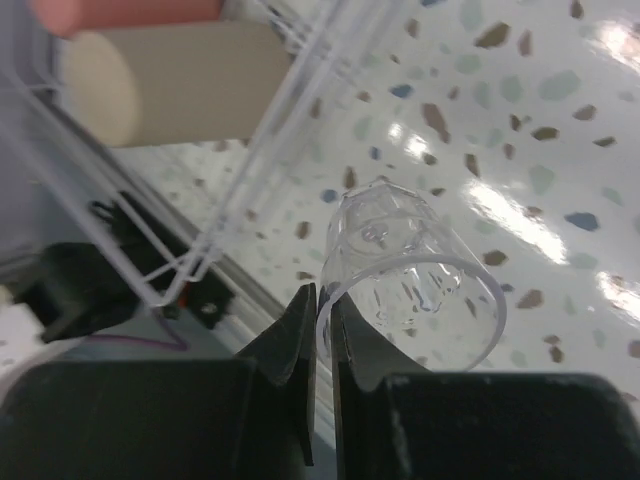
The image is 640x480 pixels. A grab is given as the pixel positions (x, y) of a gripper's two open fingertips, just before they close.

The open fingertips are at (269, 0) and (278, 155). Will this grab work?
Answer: No

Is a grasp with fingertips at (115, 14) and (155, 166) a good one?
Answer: Yes

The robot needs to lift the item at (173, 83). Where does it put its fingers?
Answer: [[144, 156], [154, 8]]

